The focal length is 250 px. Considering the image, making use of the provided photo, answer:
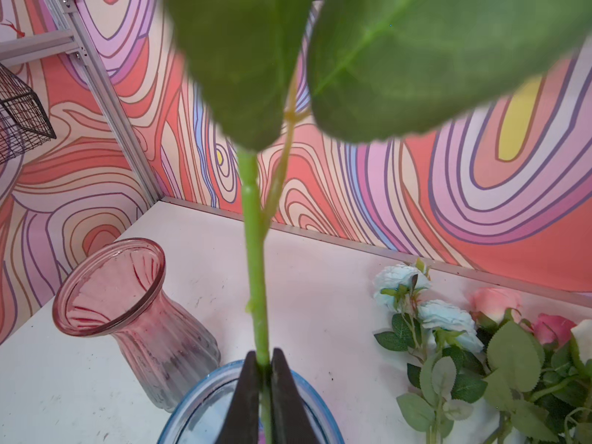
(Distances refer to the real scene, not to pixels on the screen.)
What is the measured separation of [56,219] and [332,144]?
0.606m

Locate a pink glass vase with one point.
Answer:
[150,334]

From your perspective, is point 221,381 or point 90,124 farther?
point 90,124

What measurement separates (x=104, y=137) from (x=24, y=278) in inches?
13.33

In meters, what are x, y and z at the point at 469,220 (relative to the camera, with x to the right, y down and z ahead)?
(0.270, -0.002, 0.440)

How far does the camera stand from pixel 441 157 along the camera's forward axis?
399 mm

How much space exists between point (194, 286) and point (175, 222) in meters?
0.214

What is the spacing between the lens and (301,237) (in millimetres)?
537

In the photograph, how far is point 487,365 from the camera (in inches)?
13.53

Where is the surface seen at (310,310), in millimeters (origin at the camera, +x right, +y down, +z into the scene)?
(20, 137, 417)

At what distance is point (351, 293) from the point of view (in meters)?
0.439

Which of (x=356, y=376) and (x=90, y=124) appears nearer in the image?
(x=356, y=376)

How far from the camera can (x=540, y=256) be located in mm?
436

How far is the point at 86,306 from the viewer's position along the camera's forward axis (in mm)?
209

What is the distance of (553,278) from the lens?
448mm

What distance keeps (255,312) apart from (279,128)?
0.045 m

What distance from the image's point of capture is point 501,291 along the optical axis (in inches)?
14.96

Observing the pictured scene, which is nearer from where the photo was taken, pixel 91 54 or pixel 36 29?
pixel 36 29
